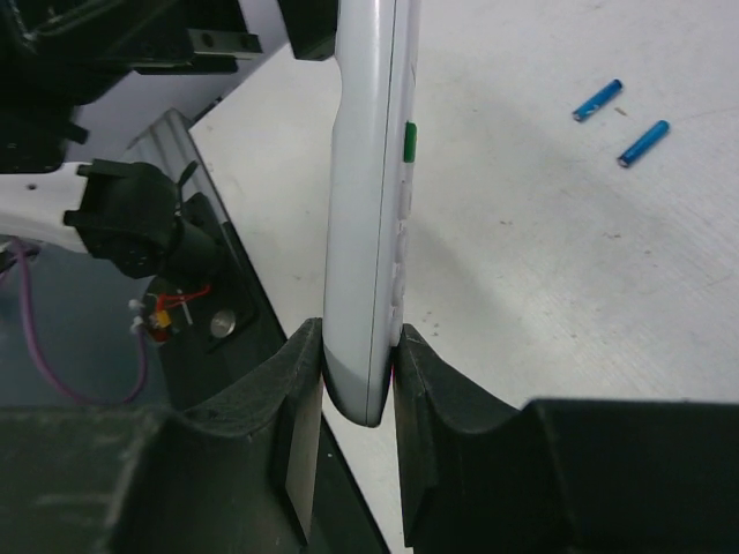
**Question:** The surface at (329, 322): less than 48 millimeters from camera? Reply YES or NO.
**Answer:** NO.

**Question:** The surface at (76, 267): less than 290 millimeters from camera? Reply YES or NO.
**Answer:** NO.

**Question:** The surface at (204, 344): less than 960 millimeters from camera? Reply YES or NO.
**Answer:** YES.

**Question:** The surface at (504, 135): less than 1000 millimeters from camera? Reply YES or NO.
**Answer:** YES.

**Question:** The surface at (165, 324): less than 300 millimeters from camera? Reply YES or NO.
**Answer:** NO.

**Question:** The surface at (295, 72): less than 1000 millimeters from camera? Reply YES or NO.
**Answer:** YES.

